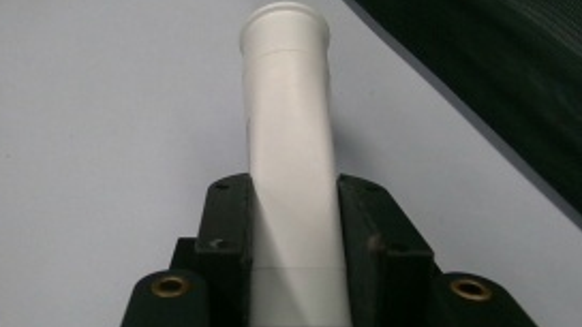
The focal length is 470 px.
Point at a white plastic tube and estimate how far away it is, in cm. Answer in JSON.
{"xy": [300, 296], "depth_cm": 8.4}
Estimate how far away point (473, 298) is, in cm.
6.5
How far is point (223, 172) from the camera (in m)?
0.16
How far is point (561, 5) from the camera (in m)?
0.19
